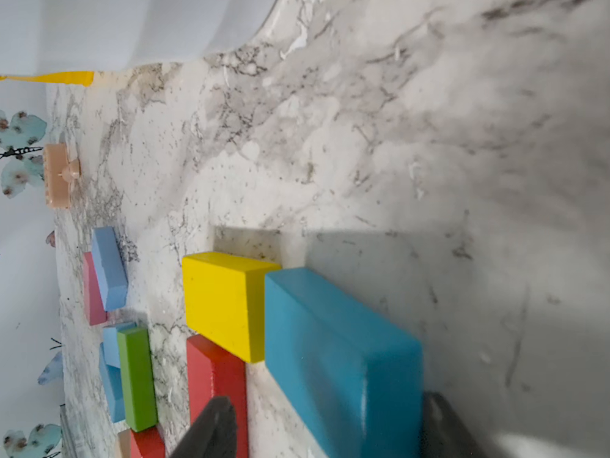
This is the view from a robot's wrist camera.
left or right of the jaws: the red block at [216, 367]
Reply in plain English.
The lateral correction needed for the red block at [216, 367] is to the left.

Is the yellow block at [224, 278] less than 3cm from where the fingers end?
no

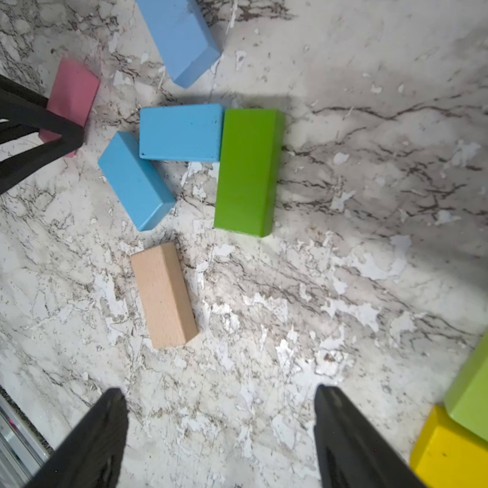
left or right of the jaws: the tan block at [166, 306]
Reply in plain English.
The lateral correction needed for the tan block at [166, 306] is to the left.

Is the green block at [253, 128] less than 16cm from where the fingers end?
yes

